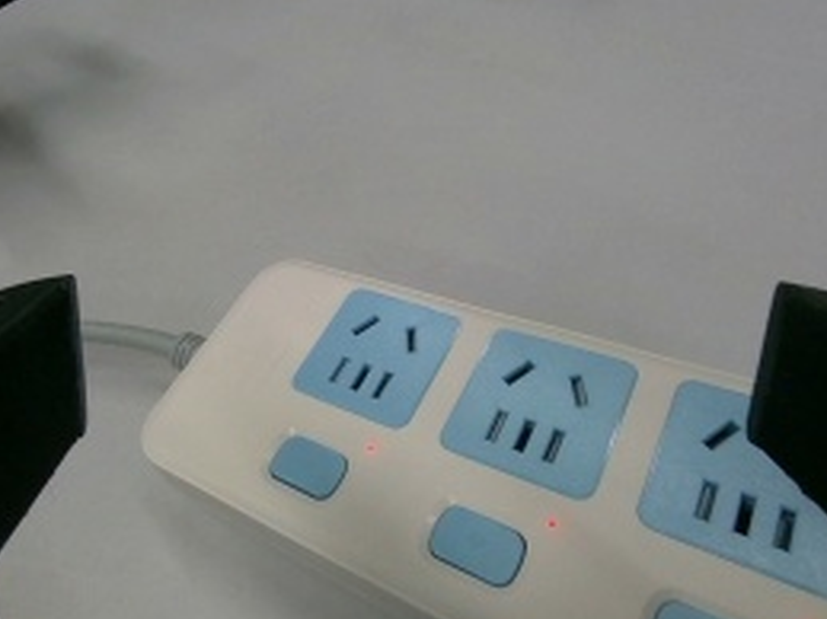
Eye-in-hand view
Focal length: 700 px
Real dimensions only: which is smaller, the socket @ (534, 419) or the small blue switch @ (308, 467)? the small blue switch
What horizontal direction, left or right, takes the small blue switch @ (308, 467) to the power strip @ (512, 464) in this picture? right
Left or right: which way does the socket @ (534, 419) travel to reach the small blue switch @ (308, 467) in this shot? left
